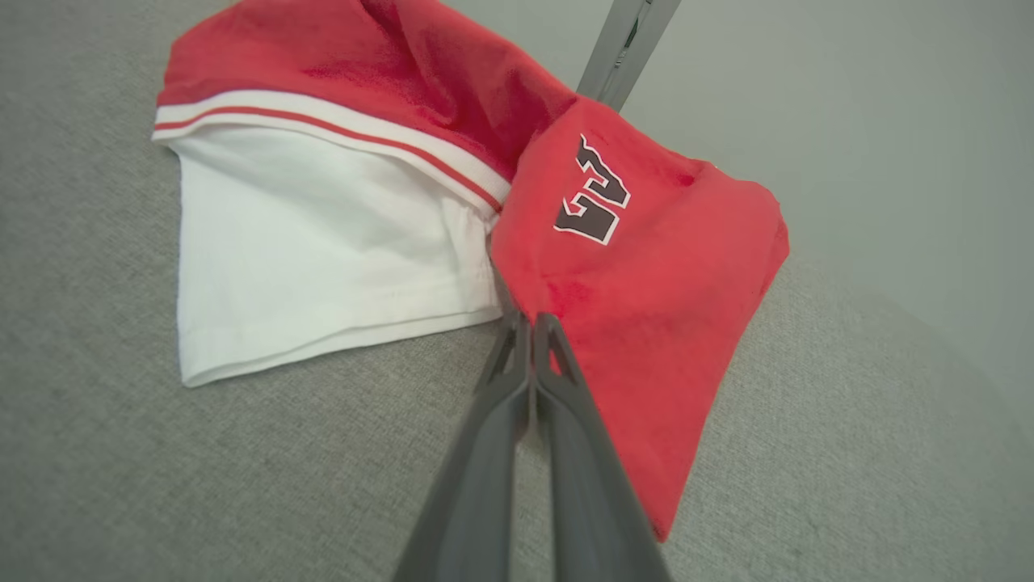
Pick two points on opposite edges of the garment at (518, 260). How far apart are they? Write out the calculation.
Actual span ~ 28.5 cm
Edges: (170, 146), (740, 333)
Apparent span = sqrt((740 - 170)**2 + (333 - 146)**2) = 600 px
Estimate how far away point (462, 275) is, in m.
0.175
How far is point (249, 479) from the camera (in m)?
0.122
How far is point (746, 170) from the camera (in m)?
0.571
